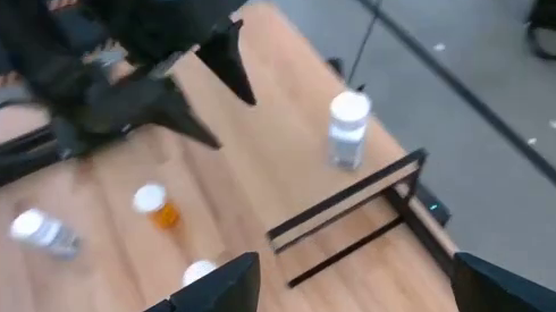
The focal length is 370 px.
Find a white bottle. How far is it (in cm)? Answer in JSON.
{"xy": [352, 103], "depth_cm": 38.6}
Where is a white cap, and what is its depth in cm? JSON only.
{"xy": [150, 196], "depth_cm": 52.6}
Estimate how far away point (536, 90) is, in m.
1.84
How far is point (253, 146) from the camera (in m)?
0.47
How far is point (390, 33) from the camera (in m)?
2.07
